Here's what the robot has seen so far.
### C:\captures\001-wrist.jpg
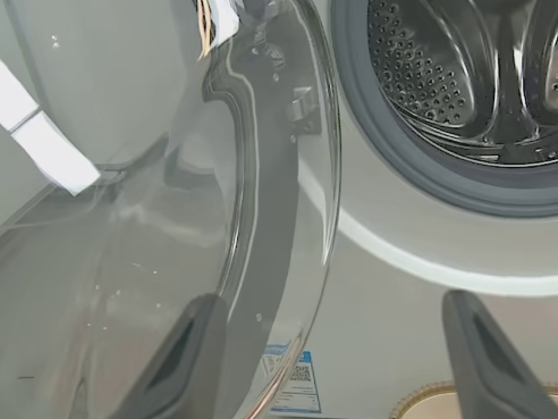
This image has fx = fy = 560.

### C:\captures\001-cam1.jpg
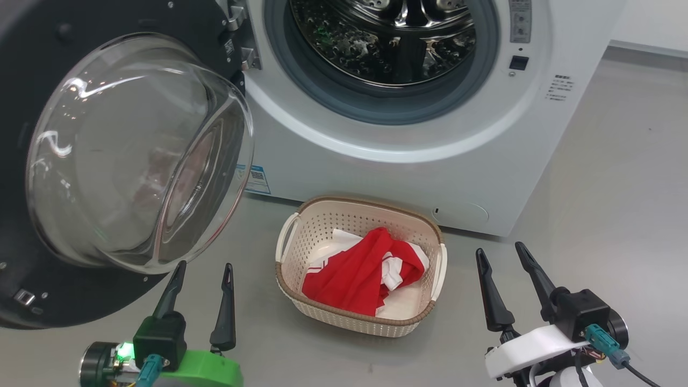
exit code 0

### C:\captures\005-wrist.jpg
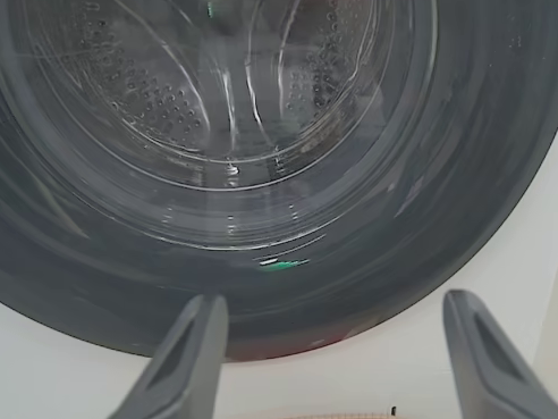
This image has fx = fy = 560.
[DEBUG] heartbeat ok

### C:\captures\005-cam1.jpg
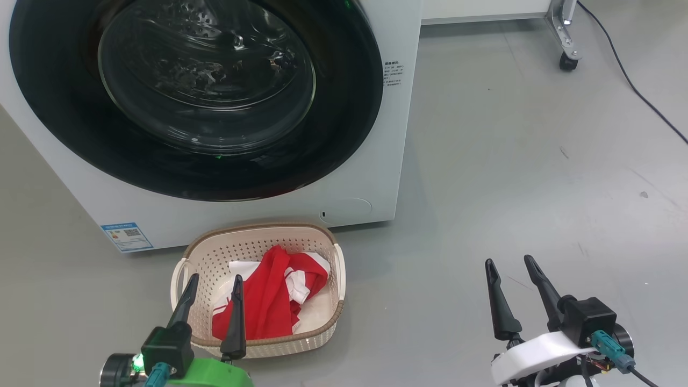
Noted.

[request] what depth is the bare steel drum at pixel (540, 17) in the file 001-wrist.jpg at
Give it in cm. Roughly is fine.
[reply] 70 cm.
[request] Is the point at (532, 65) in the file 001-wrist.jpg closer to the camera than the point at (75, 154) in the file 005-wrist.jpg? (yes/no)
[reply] No.
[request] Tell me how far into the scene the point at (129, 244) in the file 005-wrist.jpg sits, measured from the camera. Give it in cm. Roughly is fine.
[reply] 41 cm.
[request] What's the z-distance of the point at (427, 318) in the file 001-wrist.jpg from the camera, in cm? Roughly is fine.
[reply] 54 cm.
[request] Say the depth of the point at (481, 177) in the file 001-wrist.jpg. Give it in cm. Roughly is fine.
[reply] 47 cm.
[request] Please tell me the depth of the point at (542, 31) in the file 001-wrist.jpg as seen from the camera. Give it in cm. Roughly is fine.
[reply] 71 cm.
